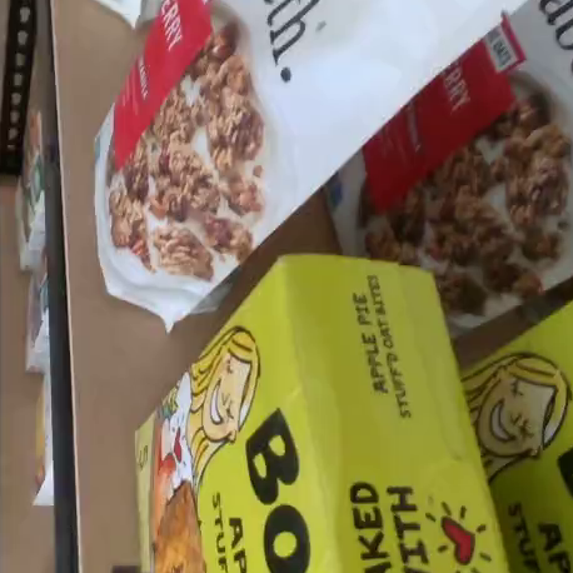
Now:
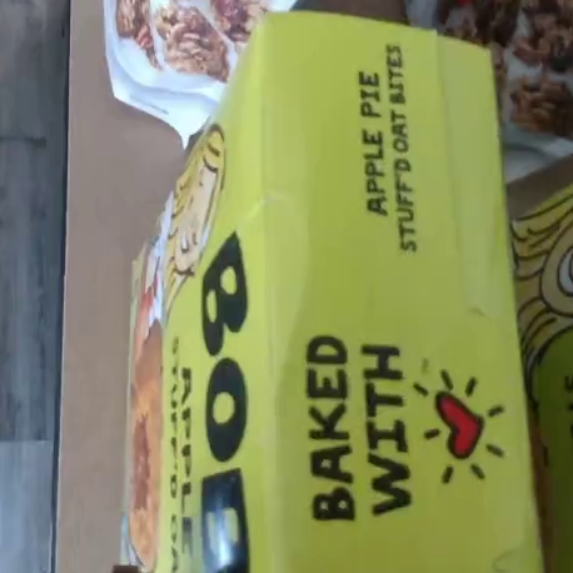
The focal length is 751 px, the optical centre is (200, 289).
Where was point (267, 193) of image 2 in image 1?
[304, 381]
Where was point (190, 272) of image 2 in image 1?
[228, 439]
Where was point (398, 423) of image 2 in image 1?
[420, 542]
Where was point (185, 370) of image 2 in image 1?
[234, 520]
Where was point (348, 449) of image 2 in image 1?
[389, 564]
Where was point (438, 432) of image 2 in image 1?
[446, 546]
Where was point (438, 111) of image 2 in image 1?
[408, 318]
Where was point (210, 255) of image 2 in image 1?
[253, 426]
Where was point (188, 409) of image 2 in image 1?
[241, 551]
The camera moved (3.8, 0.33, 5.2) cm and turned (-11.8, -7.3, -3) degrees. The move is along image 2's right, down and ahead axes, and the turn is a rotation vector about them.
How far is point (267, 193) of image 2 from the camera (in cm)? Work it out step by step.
In image 1: (304, 381)
Lens distortion: small
Corrected for the turn = (304, 381) rotated by (11.8, 7.3, 3) degrees = (402, 234)
Parallax in x = 402 - 267 = 135 px
Pixels from centre = 402 - 200 = 202 px
Depth = (focal length * move right - pixels from centre * move ahead) / parallax = (751 * 3.8 - 202 * 5.2) / 135 = (2853.8 - 1050.4) / 135 = 1803.4 / 135 = 13.4 cm
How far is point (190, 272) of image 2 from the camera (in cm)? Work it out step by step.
In image 1: (228, 439)
Lens distortion: small
Corrected for the turn = (228, 439) rotated by (11.8, 7.3, 3) degrees = (320, 287)
Parallax in x = 320 - 190 = 130 px
Pixels from centre = 320 - 200 = 120 px
Depth = (focal length * move right - pixels from centre * move ahead) / parallax = (751 * 3.8 - 120 * 5.2) / 130 = (2853.8 - 624) / 130 = 2229.8 / 130 = 17.2 cm
